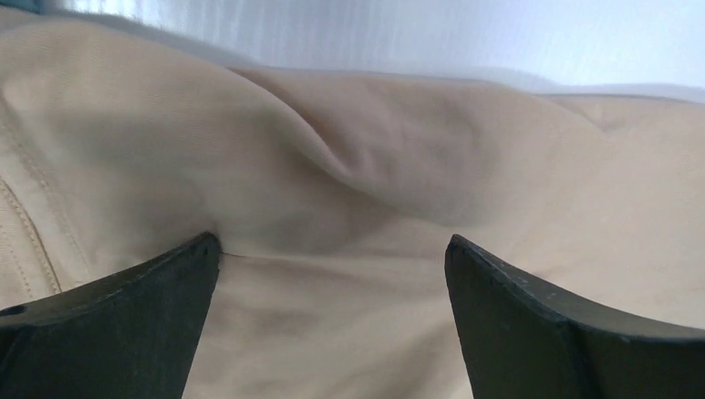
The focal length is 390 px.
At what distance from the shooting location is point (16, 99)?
109 millimetres

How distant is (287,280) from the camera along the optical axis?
0.17 meters

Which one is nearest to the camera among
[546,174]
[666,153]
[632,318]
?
[632,318]

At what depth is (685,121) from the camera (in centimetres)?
20.5

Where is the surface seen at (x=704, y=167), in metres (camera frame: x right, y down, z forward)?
(0.201, -0.018, 0.227)

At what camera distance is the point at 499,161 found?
6.83 inches

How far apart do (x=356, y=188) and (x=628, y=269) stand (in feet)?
0.64

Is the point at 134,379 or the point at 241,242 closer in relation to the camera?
the point at 134,379

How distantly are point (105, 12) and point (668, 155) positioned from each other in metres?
0.26

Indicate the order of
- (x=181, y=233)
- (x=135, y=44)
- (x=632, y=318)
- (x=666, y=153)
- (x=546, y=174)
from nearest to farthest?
(x=632, y=318), (x=135, y=44), (x=181, y=233), (x=546, y=174), (x=666, y=153)

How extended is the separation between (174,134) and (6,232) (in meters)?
0.06

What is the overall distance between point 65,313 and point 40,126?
0.233ft

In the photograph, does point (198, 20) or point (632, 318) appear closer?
point (632, 318)

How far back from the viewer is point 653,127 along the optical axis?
200mm

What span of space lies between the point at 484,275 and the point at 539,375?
32 mm

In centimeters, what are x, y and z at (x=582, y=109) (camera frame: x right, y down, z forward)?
(10.5, -4.1, 18.0)

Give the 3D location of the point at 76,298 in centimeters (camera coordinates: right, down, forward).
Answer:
(-6.0, 2.1, 8.4)

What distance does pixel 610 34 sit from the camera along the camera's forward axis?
0.17 meters

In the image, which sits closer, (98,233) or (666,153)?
(98,233)

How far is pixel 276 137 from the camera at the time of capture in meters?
0.14

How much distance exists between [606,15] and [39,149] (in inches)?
8.48

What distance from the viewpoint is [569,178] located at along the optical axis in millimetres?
195

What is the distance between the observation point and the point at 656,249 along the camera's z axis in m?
0.24
